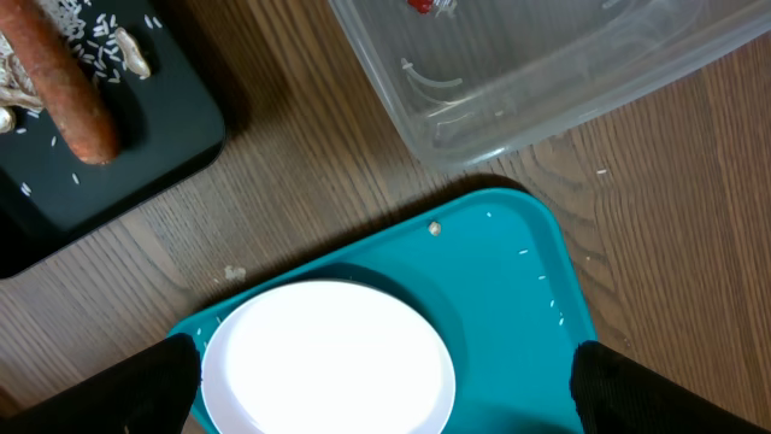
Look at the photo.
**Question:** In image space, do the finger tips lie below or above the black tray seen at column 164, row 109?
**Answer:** Below

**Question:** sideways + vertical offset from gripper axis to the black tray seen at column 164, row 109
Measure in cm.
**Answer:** Left by 13.7 centimeters and up by 2.7 centimeters

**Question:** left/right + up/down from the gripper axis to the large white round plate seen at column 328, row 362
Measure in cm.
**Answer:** Left by 4.5 centimeters and down by 15.9 centimeters

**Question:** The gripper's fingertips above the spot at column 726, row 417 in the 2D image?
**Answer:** Yes

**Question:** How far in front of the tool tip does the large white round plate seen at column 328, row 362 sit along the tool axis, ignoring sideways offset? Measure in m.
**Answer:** 0.149 meters

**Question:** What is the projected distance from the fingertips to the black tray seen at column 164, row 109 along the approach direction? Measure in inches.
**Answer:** 6.8 inches

